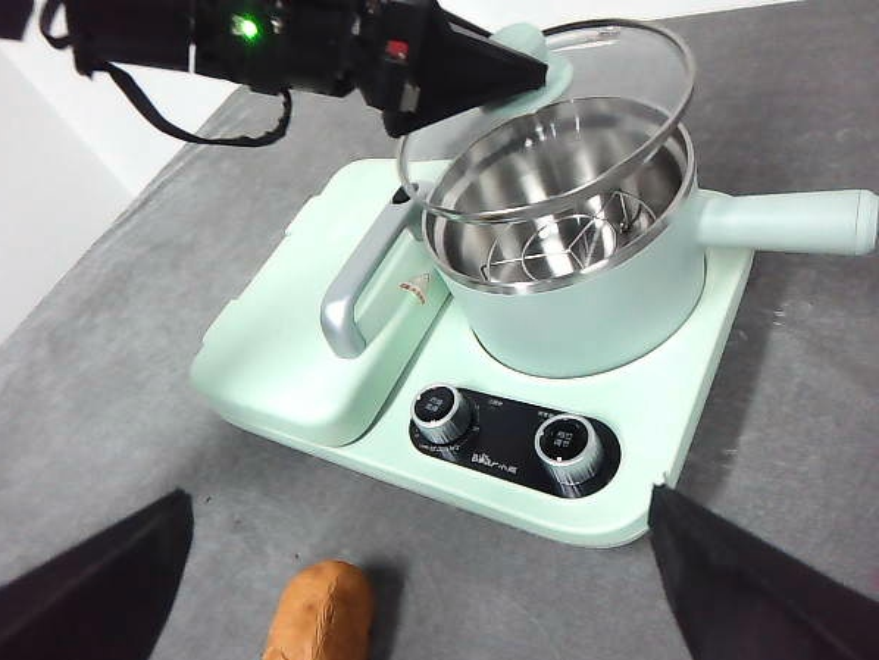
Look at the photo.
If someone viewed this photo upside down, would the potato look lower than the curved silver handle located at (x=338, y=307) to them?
no
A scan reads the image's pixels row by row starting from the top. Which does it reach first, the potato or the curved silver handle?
the curved silver handle
